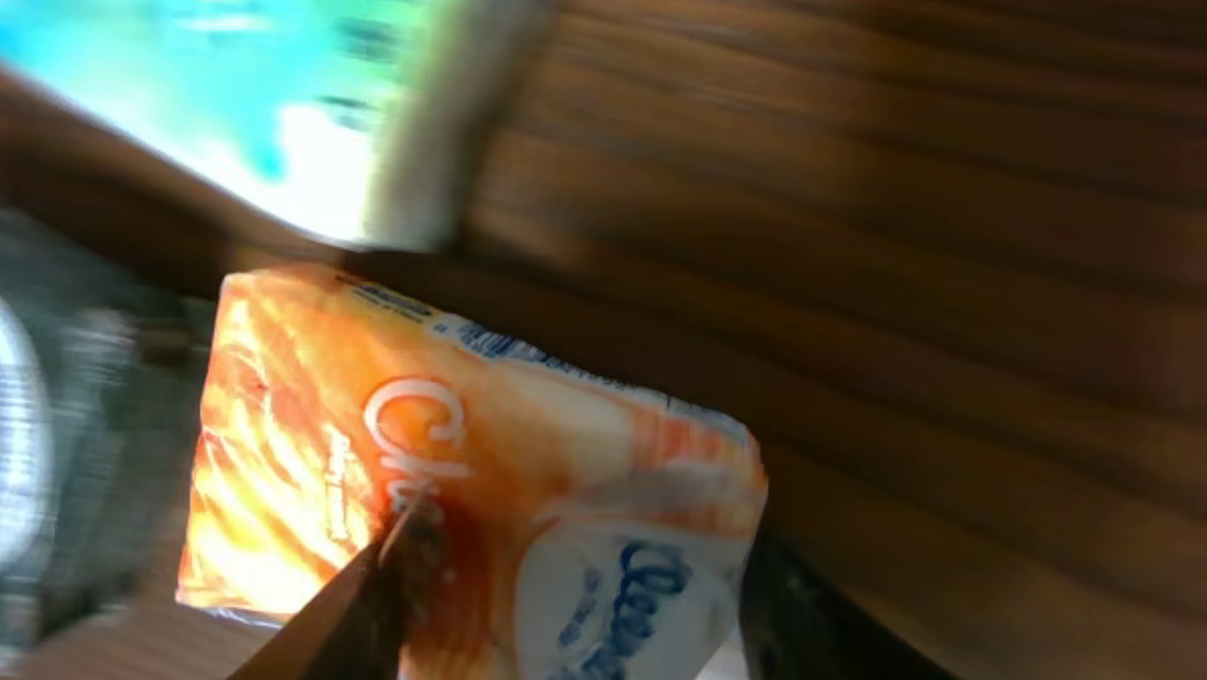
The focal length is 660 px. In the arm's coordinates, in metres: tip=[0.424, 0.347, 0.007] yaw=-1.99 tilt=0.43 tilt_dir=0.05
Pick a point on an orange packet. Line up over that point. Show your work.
Orange packet: at (459, 523)
Where the gripper would land: (552, 596)
Error right in the picture ≈ -0.011 m
Error up in the picture ≈ 0.013 m
Picture right, in the arm's axes = (cos(yaw), sin(yaw)) = (cos(-1.99), sin(-1.99)) = (-0.407, -0.913)
Picture up, in the arm's axes = (-sin(yaw), cos(yaw)) = (0.913, -0.407)
Move = error right * picture right + error up * picture up = -0.011 * (-0.407, -0.913) + 0.013 * (0.913, -0.407) = (0.016, 0.005) m
New position = tip + move = (0.424, 0.347) + (0.016, 0.005) = (0.440, 0.352) m
Distance to move = sqrt(0.016^2 + 0.005^2) = 0.017 m
Lined up before the move (within 0.02 m)? 0.017 < 0.02, so yes
